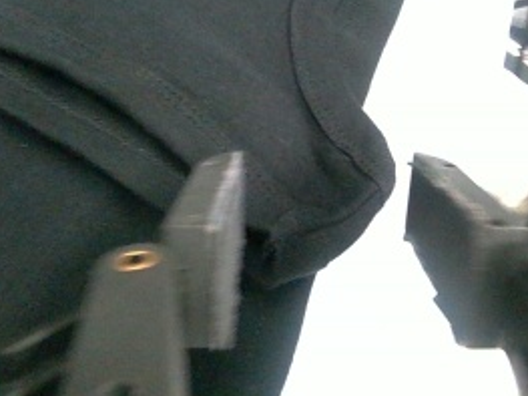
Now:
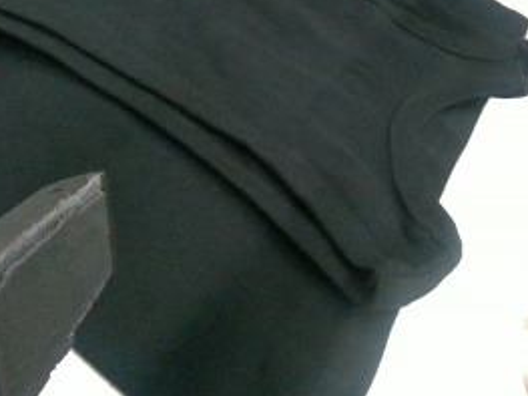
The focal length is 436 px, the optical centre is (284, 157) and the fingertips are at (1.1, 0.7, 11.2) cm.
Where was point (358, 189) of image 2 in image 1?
[246, 108]
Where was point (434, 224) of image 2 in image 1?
[357, 142]
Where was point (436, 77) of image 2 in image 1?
out of view
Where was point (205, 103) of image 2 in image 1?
out of view
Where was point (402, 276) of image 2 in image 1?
[312, 230]
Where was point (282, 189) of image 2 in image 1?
[130, 129]
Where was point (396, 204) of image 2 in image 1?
[305, 120]
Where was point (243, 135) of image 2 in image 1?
[55, 54]
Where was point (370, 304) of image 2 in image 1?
[273, 277]
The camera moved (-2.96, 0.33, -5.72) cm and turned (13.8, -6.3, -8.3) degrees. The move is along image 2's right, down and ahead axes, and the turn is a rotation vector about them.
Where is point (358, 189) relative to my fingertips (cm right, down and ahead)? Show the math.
Match in image 1: (246, 108)
Lens distortion: small
Corrected for the turn = (246, 108) rotated by (-13.8, 6.3, 8.3) degrees = (294, 212)
Disparity in x = 294 - 358 = -64 px
Pixels from centre = 294 - 284 = 10 px
Depth = (focal length * move right - pixels from centre * move ahead) / disparity = (436 * (-2.96) - 10 * (-5.72)) / (-64) = (-1290.56 - (-57.2)) / (-64) = -1233.36 / (-64) = 19.3 cm
Right of the camera = (x - centre x) * depth / focal length = (358 - 284) * 19.3 / 436 = 3.3 cm
Down from the camera = (y - centre y) * depth / focal length = (189 - 157) * 19.3 / 436 = 1.4 cm
From the fingertips = (right, down, depth) - fingertips = (3.3, 1.4, 19.3) - (1.1, 0.7, 11.2) = (2.2, 0.7, 8.1) cm
Between the fingers? no
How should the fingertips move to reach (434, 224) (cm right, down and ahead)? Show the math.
Match in image 1: (357, 142)
Lens distortion: small
Corrected for the turn = (357, 142) rotated by (-13.8, 6.3, 8.3) degrees = (404, 264)
Disparity in y = 264 - 224 = 40 px
Pixels from centre = 264 - 157 = 107 px
Depth = (focal length * move down - pixels from centre * move ahead) / disparity = (436 * 0.33 - 107 * (-5.72)) / 40 = (143.88 - (-612.04)) / 40 = 755.92 / 40 = 18.9 cm
Right of the camera = (x - centre x) * depth / focal length = (434 - 284) * 18.9 / 436 = 6.5 cm
Down from the camera = (y - centre y) * depth / focal length = (224 - 157) * 18.9 / 436 = 2.9 cm
From the fingertips = (right, down, depth) - fingertips = (6.5, 2.9, 18.9) - (1.1, 0.7, 11.2) = (5.4, 2.2, 7.7) cm
Between the fingers? no
